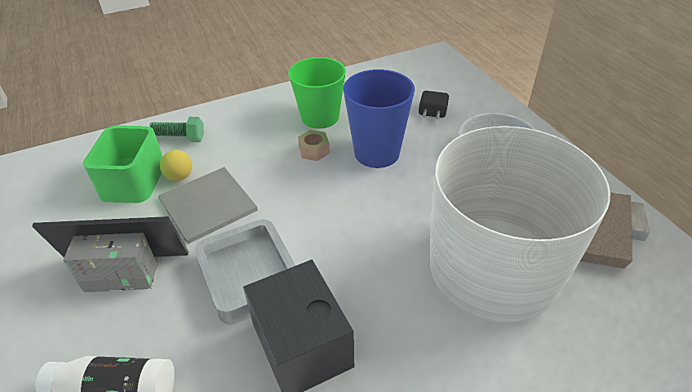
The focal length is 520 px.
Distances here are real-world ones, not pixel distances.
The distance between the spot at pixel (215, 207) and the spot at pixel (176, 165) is 3.0 in.
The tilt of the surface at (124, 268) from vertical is 0°.
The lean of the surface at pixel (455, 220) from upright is 1°.
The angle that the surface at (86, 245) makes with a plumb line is 90°.
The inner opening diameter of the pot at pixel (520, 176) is 5.9 in.
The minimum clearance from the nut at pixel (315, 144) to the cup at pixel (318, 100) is 1.0 in.
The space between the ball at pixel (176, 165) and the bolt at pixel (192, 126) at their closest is 1.7 in.
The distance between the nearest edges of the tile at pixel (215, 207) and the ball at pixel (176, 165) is 0.3 in.
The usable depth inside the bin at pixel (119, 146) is 2.0 in.
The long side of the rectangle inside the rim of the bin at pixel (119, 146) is 2.8 in.
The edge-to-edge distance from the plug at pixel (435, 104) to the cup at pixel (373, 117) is 2.5 in.
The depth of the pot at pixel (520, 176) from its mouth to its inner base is 5.1 in.
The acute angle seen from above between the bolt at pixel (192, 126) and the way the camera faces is 86°.
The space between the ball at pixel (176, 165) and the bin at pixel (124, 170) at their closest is 0.3 in.
